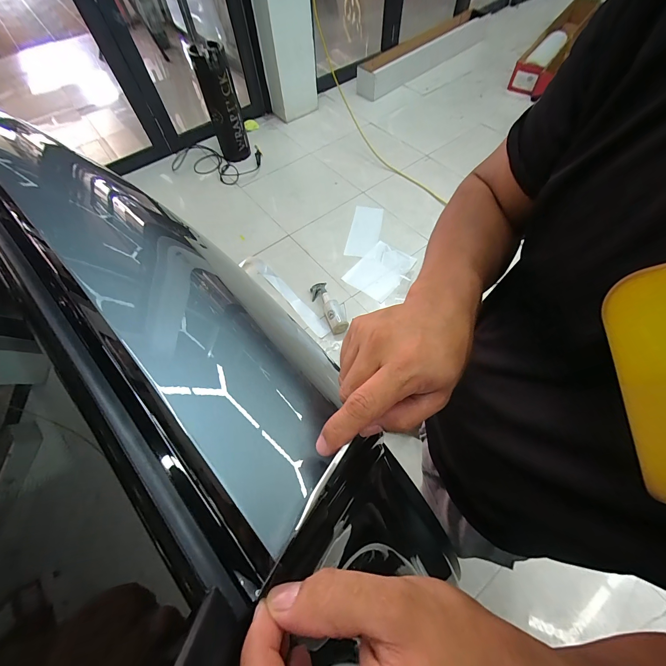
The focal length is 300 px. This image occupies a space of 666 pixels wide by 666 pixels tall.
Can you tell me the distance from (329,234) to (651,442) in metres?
1.95

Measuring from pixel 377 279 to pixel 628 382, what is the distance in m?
1.61

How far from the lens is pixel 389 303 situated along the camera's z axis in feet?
5.37

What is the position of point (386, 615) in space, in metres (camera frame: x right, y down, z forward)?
(0.021, 0.113, 0.122)

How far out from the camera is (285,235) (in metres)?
1.91

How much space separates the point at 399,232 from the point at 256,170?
3.994 feet

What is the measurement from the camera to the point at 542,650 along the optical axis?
5.18 inches

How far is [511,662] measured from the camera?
0.390 feet

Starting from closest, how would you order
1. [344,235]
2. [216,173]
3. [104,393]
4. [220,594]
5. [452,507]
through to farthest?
[220,594] < [104,393] < [452,507] < [344,235] < [216,173]

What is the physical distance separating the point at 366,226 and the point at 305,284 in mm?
552

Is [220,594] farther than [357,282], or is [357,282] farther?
[357,282]

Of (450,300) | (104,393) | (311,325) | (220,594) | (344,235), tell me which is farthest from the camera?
(344,235)

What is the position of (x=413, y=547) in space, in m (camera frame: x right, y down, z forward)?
(0.137, 0.368, 0.522)

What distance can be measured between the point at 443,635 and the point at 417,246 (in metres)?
1.82

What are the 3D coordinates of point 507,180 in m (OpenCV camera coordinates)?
(0.170, -0.148, 0.296)

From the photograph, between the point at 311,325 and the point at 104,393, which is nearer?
the point at 104,393

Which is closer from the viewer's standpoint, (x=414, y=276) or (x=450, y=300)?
(x=450, y=300)

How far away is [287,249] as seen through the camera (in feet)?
6.07

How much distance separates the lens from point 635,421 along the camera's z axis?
0.337ft

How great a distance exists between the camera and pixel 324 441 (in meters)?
0.19

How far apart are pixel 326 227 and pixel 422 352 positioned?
1.90 metres

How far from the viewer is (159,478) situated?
6.56 inches

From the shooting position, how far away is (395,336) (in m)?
0.19
